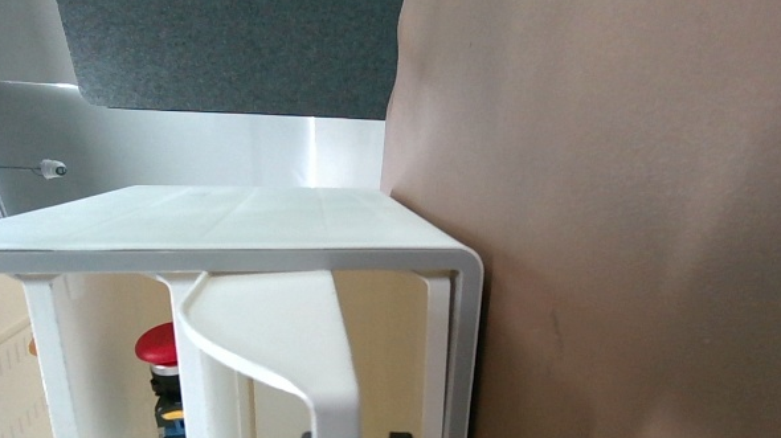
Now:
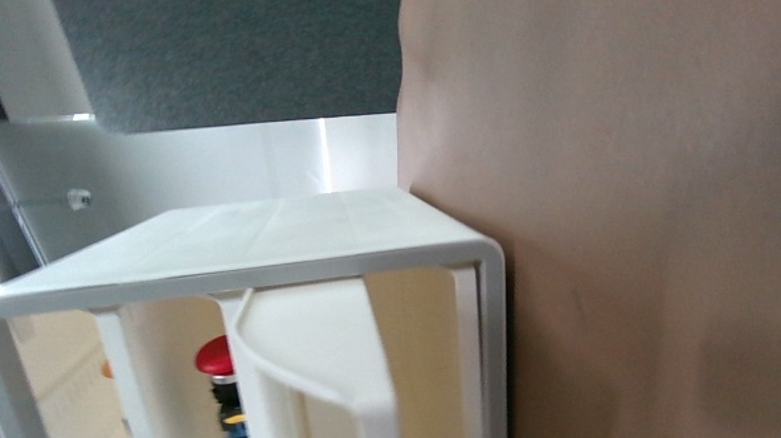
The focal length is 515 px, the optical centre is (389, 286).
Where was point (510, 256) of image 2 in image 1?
[489, 269]
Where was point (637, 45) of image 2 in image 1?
[656, 43]
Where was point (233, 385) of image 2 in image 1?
[175, 377]
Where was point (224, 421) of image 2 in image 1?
[161, 416]
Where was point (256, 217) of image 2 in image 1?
[225, 201]
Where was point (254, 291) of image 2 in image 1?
[209, 275]
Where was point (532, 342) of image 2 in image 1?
[503, 362]
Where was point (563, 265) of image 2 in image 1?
[545, 282]
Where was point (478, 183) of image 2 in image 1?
[463, 190]
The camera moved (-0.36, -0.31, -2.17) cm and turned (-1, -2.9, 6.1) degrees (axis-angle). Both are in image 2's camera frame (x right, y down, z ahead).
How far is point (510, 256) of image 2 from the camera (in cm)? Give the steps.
Same point in image 1: (489, 269)
Lens distortion: small
With the camera's turn undone = (489, 269) rotated by (1, 2.9, -6.1) degrees = (514, 248)
Parallax in y = 248 - 256 = -8 px, too small to triangulate
Depth by eye ≈ 29.6 cm
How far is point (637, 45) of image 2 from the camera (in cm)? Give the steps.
Same point in image 1: (656, 43)
Lens distortion: small
With the camera's turn undone = (656, 43) rotated by (1, 2.9, -6.1) degrees = (663, -4)
Parallax in y = -4 - 45 = -49 px
Pixels from centre = -4 - 286 = -290 px
Depth = (focal length · move down - pixels from centre · move ahead) / parallax = (515 · (-0.31) - (-290) · (-2.17)) / (-49) = (-159.65 - 629.3) / (-49) = -788.95 / (-49) = 16.1 cm
